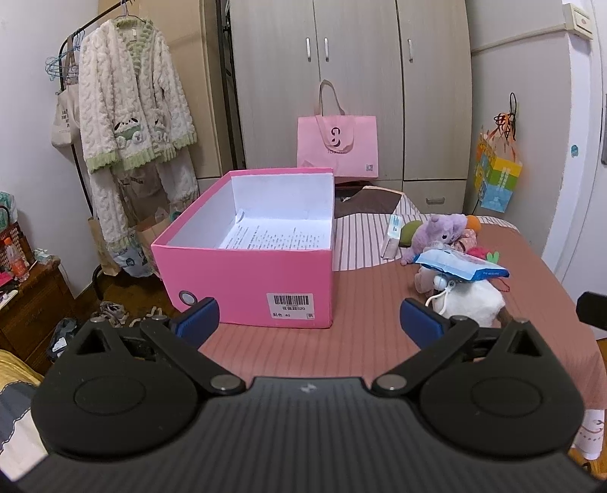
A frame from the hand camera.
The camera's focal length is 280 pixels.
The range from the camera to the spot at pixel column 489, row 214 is 105 cm.
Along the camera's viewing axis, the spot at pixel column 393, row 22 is 89 cm out.
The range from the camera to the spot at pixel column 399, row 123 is 111 cm.
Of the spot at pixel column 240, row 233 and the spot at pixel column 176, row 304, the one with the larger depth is the spot at pixel column 240, row 233.
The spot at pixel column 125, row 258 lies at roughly 120 cm from the camera.
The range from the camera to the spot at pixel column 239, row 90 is 107 cm.
